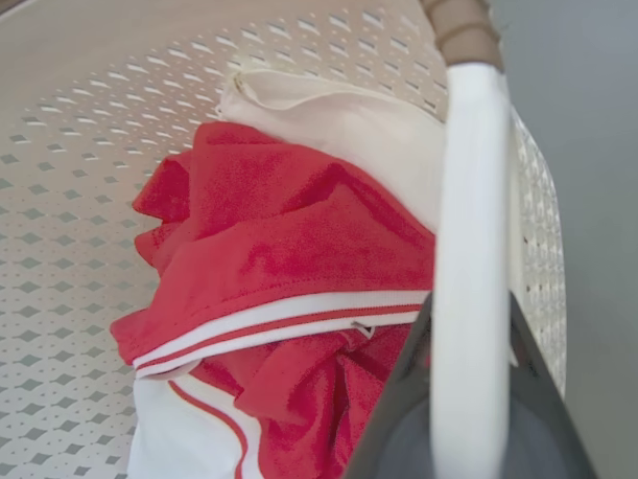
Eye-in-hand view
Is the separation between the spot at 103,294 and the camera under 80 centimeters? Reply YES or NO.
YES.
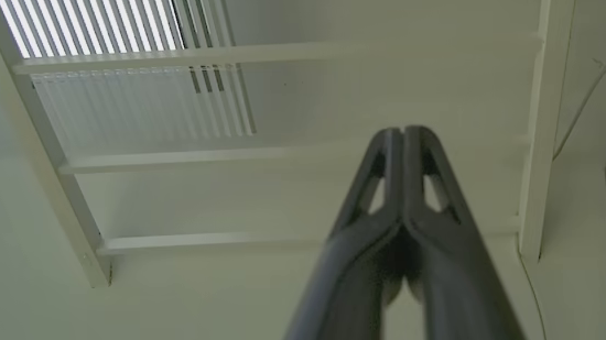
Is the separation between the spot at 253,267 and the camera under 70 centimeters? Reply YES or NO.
NO.
